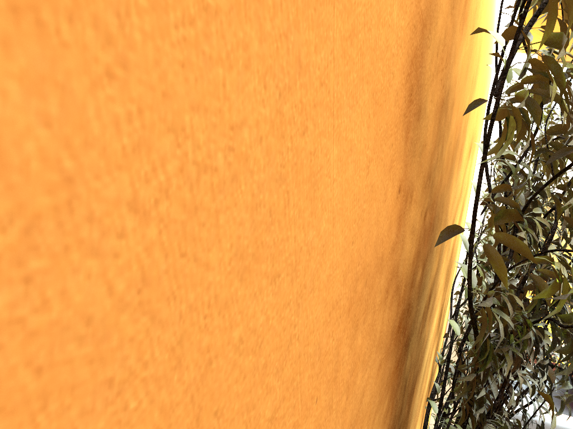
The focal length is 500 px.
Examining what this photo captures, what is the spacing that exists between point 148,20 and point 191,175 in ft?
0.24

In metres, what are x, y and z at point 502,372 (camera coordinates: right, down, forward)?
(0.54, 0.40, 1.24)

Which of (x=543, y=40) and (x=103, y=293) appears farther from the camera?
(x=543, y=40)

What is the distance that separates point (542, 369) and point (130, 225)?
4.75 ft

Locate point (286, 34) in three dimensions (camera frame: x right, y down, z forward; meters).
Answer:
(0.00, -0.11, 0.30)

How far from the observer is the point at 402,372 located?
1226 millimetres

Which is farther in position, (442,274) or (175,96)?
(442,274)

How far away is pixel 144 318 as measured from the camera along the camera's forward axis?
0.72ft

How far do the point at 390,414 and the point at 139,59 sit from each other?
1113mm

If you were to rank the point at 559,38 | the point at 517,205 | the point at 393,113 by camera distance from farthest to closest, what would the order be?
the point at 517,205
the point at 559,38
the point at 393,113

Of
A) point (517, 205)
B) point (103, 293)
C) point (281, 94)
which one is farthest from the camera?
point (517, 205)

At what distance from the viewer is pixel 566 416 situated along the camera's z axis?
3.47 m

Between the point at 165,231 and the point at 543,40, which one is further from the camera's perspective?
the point at 543,40

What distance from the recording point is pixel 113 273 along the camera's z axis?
0.20m

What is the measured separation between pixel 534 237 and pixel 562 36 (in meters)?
0.56

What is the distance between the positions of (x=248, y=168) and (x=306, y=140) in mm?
90

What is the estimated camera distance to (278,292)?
1.19ft

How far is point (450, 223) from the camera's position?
195 cm

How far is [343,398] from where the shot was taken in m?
0.64

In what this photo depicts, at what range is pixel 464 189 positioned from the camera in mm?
2430

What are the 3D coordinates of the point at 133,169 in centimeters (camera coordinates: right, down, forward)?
(-6, -2, 20)

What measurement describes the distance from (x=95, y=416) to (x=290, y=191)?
0.65 feet

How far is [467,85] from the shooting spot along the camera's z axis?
63.0 inches
